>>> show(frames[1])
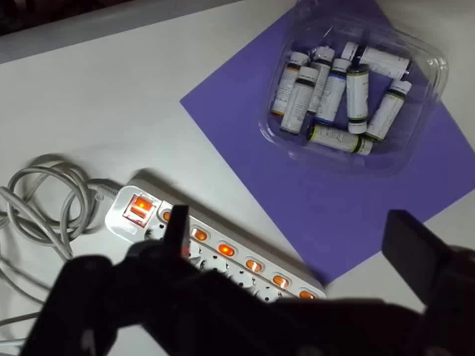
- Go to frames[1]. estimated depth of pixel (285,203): 49.7 cm
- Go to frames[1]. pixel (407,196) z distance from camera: 49.4 cm
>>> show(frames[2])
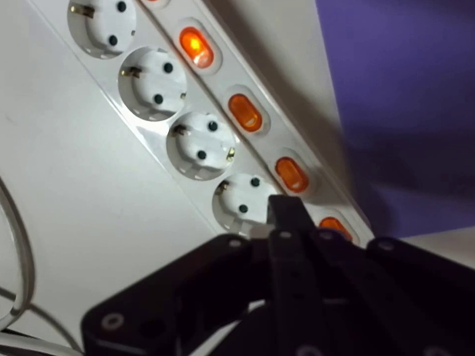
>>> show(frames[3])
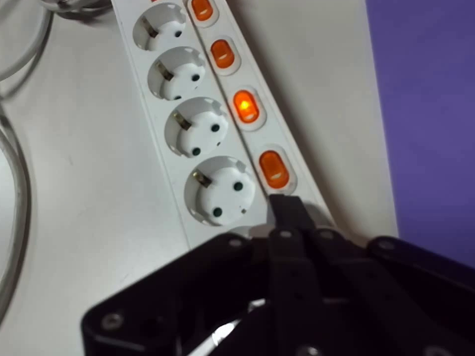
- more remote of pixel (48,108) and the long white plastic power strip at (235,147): Pixel (48,108)
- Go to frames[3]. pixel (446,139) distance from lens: 20.7 cm
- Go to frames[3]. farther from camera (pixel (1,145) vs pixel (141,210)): Pixel (1,145)
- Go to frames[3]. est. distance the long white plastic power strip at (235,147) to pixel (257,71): 4.7 cm
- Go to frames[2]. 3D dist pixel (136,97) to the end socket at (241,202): 8.8 cm
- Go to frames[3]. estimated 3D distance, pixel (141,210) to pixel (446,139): 19.0 cm
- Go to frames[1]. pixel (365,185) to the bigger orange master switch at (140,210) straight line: 29.8 cm
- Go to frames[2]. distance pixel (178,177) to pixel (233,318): 10.6 cm
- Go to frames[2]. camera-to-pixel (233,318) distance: 12.0 cm
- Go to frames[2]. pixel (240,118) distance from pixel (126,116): 6.7 cm
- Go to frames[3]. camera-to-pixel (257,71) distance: 20.1 cm
